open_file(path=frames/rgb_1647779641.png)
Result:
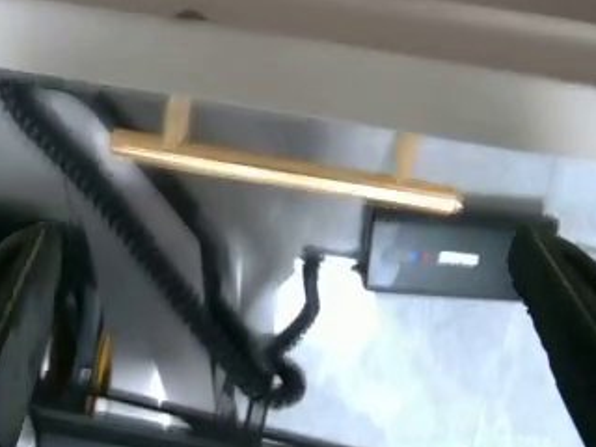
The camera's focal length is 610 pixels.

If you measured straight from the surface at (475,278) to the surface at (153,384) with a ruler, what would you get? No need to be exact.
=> 41 cm
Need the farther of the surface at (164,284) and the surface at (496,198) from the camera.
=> the surface at (496,198)
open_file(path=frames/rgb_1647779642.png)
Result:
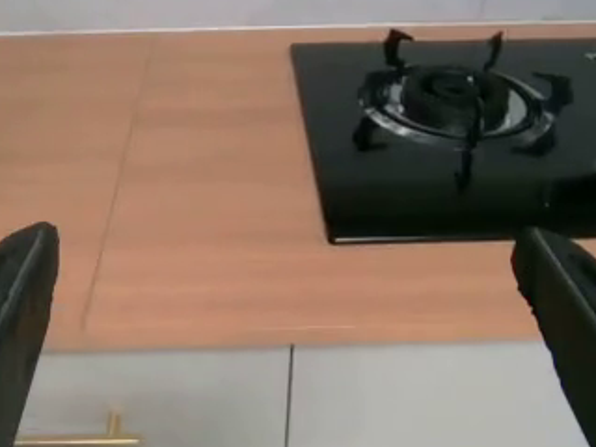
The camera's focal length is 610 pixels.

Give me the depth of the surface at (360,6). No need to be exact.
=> 91 cm
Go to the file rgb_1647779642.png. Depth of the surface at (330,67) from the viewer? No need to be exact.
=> 79 cm
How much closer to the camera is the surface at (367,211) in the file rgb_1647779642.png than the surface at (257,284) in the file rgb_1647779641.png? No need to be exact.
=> 20 cm
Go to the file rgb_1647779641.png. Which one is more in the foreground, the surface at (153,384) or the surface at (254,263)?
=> the surface at (153,384)
